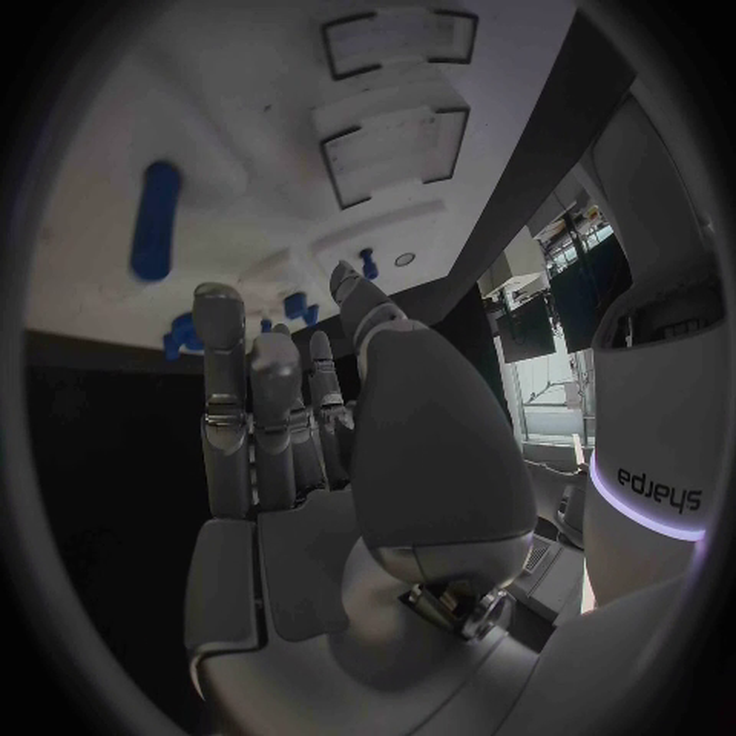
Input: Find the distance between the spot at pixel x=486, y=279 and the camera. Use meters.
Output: Somewhere near 1.449 m.
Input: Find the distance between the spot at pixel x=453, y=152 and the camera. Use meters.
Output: Somewhere near 0.077 m.
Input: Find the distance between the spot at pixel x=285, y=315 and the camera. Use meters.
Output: Somewhere near 0.201 m.
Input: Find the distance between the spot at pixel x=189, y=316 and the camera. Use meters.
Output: Somewhere near 0.154 m.
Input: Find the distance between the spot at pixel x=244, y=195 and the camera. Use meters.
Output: Somewhere near 0.085 m.
